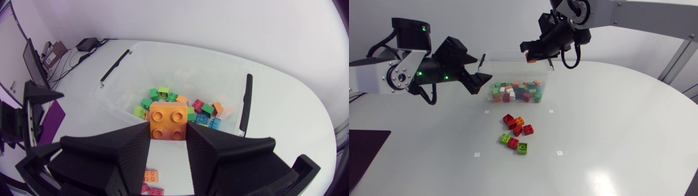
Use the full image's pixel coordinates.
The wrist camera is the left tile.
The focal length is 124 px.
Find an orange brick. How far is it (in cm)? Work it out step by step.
Location: (169, 122)
Edge pixels: (149, 120), (186, 122)
Size in pixels = √((186 - 149)² + (122 - 120)²) = 37 px
Real size ≈ 2.9 cm
Depth = focal length × real size / size in pixels = 124 × 2.9 / 37 = 9.7 cm
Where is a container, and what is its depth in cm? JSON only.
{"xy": [180, 52], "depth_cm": 26.7}
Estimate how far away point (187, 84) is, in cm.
33.1
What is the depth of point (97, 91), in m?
0.23
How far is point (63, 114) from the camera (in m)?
0.45
